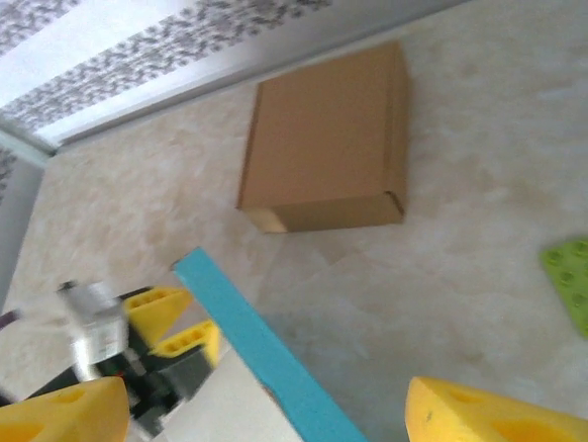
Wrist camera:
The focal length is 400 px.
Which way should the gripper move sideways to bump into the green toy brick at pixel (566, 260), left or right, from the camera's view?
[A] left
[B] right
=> B
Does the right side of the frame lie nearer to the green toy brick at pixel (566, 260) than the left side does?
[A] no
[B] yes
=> B
